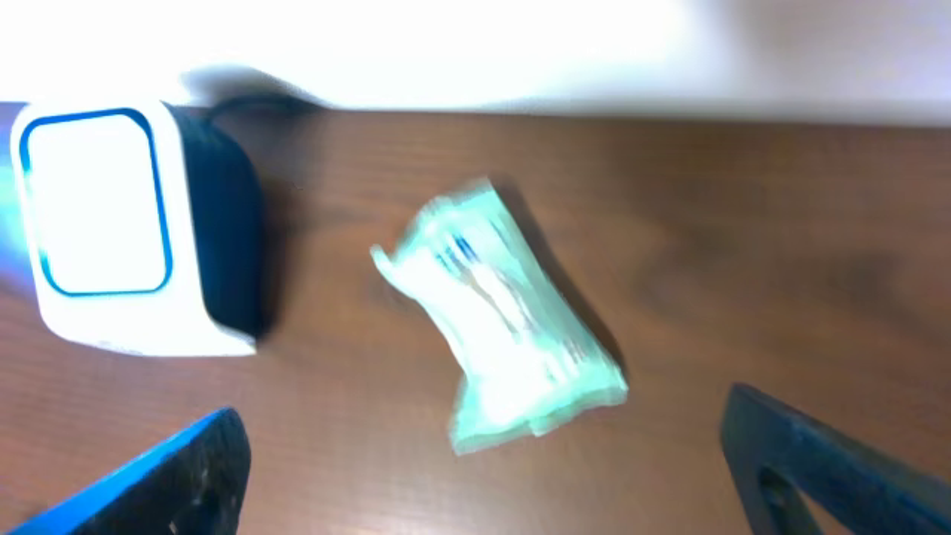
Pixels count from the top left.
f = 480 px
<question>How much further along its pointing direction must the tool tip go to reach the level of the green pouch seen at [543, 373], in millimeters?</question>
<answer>I'd say 116 mm.</answer>
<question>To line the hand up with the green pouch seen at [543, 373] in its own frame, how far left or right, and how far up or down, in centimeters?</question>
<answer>Shift 3.3 cm right and 7.1 cm down.</answer>
